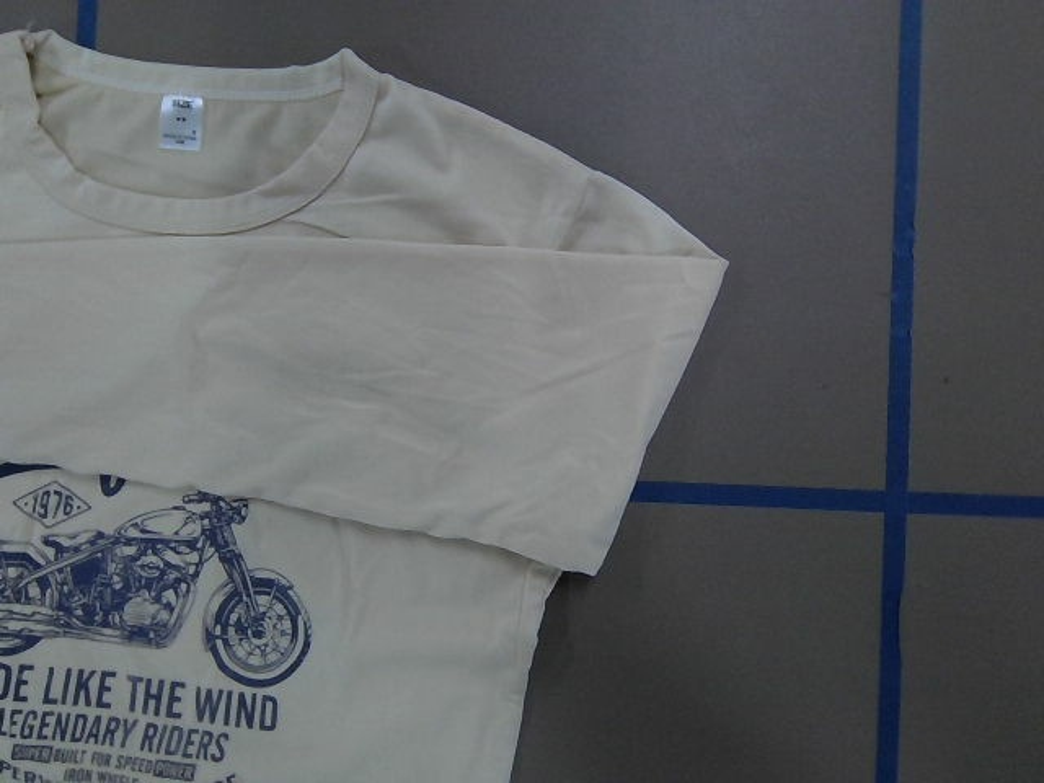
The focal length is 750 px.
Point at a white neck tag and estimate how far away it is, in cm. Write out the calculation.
Pixel: (180, 110)
Edge pixels: (180, 148), (182, 95)
Size in the image = √((182 − 180)² + (148 − 95)²) = 53 px
Real size ≈ 2.6 cm
Distance from the camera = focal length × real size / size in the image = 750 × 2.6 / 53 = 36.8 cm
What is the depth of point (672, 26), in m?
0.358
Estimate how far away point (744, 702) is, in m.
0.348
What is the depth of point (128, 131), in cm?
36.8
